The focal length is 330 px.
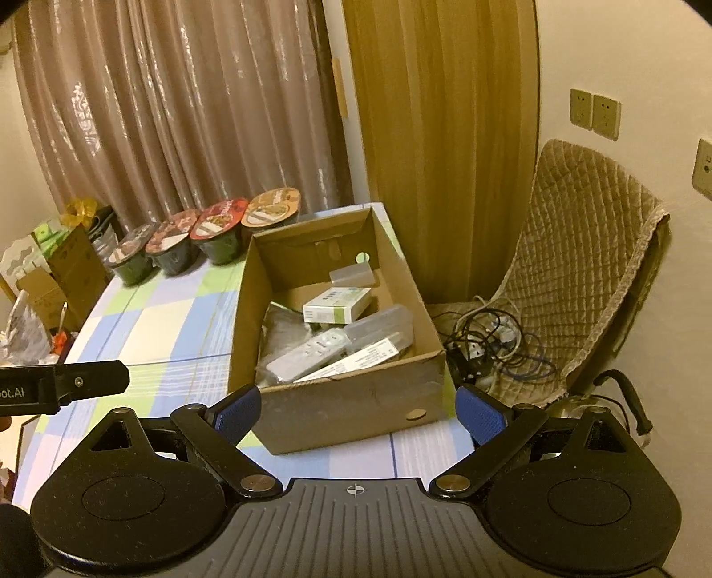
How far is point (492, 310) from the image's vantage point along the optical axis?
0.855m

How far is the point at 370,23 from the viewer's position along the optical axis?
1.781 feet

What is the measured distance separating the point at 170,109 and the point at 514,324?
1673mm

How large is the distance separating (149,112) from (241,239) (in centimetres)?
119.0

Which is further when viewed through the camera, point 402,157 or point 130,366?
point 402,157

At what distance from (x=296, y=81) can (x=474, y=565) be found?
164.3 cm

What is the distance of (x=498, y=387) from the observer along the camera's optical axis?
2.401ft

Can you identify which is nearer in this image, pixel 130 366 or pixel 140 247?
pixel 130 366

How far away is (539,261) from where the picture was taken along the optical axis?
77.4 centimetres

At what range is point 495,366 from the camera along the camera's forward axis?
2.491 ft

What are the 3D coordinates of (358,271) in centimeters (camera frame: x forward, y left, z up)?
(58.7, -1.5, 6.3)

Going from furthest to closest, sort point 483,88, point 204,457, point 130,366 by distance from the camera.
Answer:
point 483,88 > point 130,366 > point 204,457

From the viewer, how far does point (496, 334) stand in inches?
32.13

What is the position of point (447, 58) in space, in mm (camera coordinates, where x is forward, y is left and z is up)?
(598, -228, 589)

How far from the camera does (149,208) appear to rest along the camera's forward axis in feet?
4.892

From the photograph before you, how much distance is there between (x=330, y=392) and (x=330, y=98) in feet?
4.810

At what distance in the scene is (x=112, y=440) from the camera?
6.5 cm

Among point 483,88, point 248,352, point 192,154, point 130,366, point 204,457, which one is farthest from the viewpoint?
point 192,154

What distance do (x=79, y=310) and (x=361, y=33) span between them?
1.430 metres

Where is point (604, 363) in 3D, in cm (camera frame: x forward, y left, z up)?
(62.4, -61.3, -13.5)

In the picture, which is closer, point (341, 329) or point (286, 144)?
point (341, 329)

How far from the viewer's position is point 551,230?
0.699m

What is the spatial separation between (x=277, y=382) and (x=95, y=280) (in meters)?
1.417
